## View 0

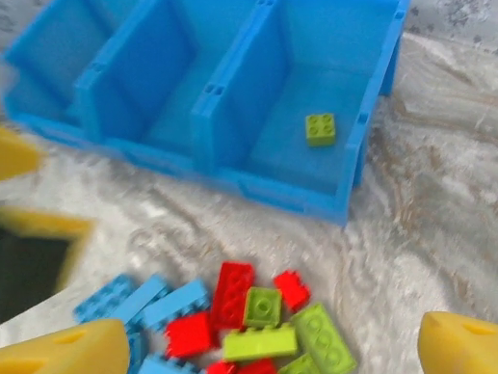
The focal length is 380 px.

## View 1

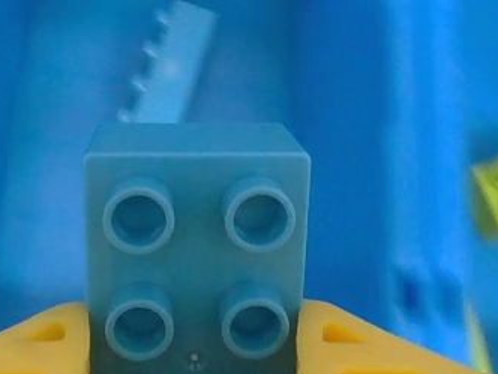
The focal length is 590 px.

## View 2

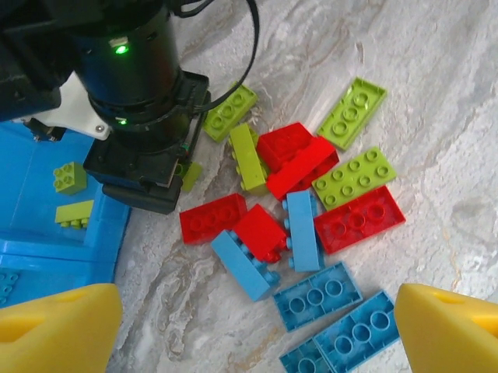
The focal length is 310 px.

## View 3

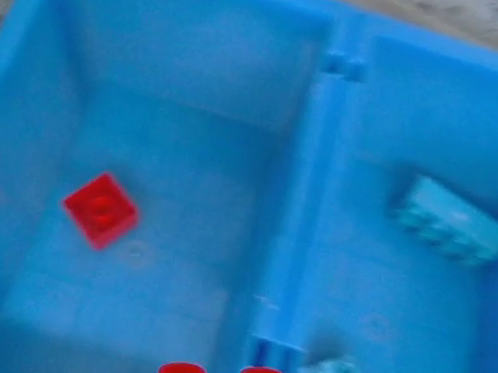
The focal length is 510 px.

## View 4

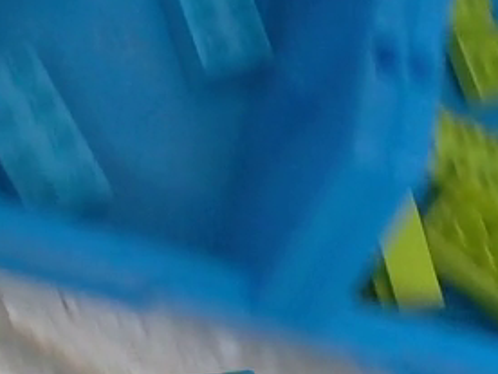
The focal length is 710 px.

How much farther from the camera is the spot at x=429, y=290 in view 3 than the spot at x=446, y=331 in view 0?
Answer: 24.5 centimetres
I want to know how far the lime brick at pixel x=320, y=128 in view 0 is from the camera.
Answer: 43.3 centimetres
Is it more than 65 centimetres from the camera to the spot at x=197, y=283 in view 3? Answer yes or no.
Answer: No
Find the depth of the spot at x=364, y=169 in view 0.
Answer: 42.1 centimetres
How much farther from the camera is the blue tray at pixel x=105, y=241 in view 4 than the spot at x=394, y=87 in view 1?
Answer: 4.2 centimetres
